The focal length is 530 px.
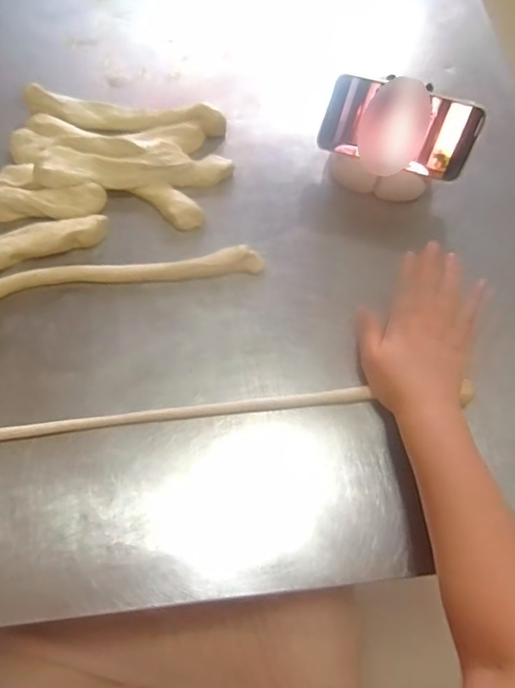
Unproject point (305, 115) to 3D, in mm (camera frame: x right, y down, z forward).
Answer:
(54, -273, 683)

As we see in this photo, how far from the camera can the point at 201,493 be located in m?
0.466

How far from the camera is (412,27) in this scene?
77.6 centimetres

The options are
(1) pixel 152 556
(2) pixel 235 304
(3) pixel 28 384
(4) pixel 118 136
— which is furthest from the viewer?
(4) pixel 118 136

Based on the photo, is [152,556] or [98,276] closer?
[152,556]

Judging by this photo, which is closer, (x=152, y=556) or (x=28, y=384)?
(x=152, y=556)

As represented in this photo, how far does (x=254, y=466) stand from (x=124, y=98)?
47.0 centimetres

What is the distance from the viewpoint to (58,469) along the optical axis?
1.504ft

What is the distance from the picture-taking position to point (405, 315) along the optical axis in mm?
519

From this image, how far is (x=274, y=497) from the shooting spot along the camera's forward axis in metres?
0.474

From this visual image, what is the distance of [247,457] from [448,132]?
0.395 meters

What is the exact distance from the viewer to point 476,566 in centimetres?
39.8

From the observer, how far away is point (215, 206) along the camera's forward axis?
605 millimetres

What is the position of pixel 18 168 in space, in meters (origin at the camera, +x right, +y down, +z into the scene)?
(-0.263, -0.189, 0.579)

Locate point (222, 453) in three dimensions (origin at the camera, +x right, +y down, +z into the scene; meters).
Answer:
(-0.033, 0.104, 0.483)

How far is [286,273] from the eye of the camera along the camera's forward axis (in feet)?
1.853

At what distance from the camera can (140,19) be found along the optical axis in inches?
28.89

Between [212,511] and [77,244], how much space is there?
0.314 metres

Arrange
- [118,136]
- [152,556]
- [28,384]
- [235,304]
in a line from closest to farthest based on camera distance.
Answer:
[152,556], [28,384], [235,304], [118,136]

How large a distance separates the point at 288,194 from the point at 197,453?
30.9 centimetres

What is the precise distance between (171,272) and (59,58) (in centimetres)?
34.9

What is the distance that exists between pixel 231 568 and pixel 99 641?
23.1 centimetres
